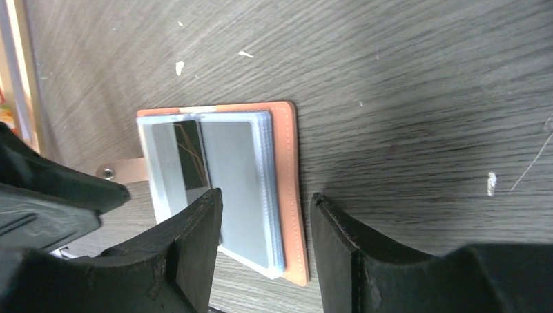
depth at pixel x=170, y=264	7 cm.
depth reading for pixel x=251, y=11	15 cm.
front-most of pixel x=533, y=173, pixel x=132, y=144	Pixel x=533, y=173.
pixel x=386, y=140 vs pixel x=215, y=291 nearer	Pixel x=386, y=140.
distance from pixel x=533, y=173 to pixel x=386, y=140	5 cm.
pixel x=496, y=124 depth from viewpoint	10 cm.
